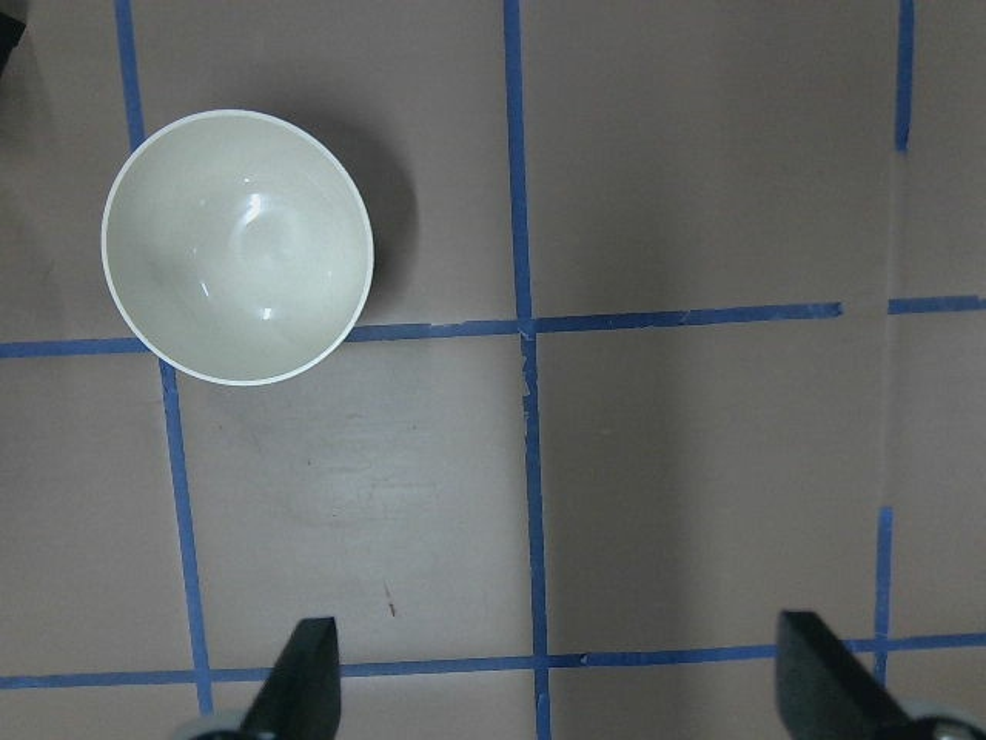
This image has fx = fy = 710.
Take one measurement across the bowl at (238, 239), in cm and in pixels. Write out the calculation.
True span ≈ 15.4 cm
Opposite edges: (237, 110), (237, 384)
Span in the image = 384 − 110 = 274 px
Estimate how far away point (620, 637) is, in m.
0.504
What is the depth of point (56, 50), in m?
0.446
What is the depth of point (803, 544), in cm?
49.3
